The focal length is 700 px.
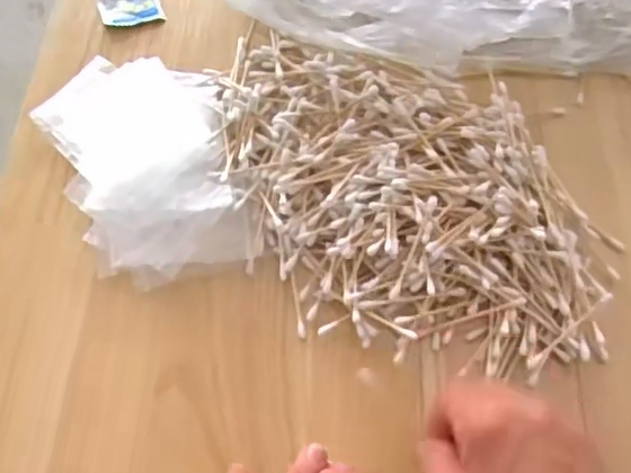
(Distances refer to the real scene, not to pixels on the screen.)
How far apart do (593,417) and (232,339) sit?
219mm

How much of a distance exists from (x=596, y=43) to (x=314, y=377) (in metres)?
0.270

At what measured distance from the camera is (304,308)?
44.4 centimetres

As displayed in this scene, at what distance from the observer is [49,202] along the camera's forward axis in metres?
0.478

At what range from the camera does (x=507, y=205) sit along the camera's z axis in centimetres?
43.8

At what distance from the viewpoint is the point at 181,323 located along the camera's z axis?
43.7 centimetres

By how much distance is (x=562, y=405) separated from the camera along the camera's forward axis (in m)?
0.426

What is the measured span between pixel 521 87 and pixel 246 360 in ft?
0.969

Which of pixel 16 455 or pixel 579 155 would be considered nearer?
pixel 16 455

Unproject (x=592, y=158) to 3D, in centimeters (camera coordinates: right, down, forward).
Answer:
(19.4, -5.5, 51.0)

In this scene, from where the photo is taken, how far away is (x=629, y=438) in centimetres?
41.5

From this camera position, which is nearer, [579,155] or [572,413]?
[572,413]

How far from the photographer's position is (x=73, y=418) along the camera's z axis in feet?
1.336

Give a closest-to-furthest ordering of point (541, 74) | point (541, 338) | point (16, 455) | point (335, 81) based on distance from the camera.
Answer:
point (16, 455), point (541, 338), point (335, 81), point (541, 74)

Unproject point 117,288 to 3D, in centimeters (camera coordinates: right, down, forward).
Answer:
(-12.8, 3.4, 44.2)

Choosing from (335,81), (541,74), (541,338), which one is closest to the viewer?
(541,338)

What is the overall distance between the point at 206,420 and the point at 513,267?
0.213 m

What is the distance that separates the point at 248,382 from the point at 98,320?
10.4 cm

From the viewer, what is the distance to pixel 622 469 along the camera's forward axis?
1.338ft

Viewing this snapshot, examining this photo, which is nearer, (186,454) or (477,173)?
(186,454)

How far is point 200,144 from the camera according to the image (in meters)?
0.486

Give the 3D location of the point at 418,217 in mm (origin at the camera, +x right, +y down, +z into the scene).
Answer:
(63, -11, 439)

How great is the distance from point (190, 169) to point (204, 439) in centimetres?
18.1
